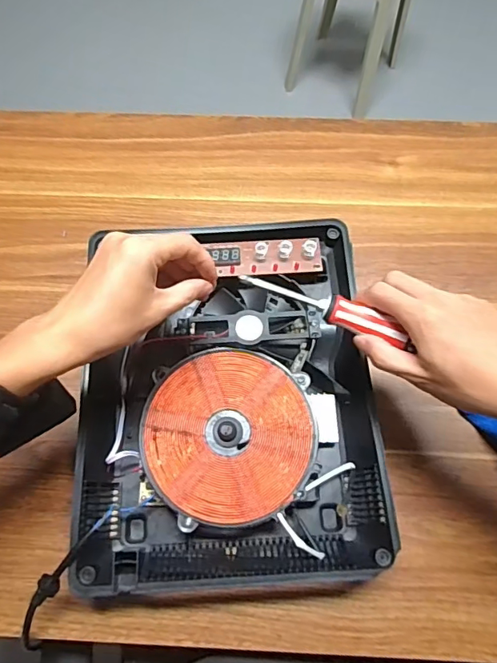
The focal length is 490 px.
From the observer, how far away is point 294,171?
614 millimetres

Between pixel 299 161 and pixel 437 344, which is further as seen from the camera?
pixel 299 161

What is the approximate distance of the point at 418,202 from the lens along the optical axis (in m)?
0.603

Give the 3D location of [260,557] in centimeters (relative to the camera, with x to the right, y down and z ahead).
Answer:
(1.0, 20.4, 44.8)

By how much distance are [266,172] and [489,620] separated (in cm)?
52.2

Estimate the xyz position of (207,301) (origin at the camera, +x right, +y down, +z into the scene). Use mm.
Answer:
(-44, -32, 522)

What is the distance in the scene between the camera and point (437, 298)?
1.201 feet

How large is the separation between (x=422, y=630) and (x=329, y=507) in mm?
127

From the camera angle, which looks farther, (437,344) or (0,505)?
(0,505)

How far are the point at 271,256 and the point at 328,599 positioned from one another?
0.332m

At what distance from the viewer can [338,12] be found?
5.388ft

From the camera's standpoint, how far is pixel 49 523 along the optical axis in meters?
0.468

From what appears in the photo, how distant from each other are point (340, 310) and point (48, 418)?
24.6 cm

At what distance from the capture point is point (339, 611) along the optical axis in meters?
0.449

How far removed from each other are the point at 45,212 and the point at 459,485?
55.3 centimetres

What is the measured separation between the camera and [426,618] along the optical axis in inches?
17.62

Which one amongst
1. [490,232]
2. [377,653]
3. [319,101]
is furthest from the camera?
[319,101]

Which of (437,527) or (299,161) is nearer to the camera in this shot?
(437,527)

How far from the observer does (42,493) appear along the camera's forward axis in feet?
1.559

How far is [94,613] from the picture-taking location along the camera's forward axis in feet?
1.450

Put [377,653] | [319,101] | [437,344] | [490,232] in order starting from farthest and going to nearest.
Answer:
[319,101] → [490,232] → [377,653] → [437,344]

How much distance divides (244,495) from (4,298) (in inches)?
13.84

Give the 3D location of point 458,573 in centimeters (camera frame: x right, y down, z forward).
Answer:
(19.1, 22.0, 45.9)
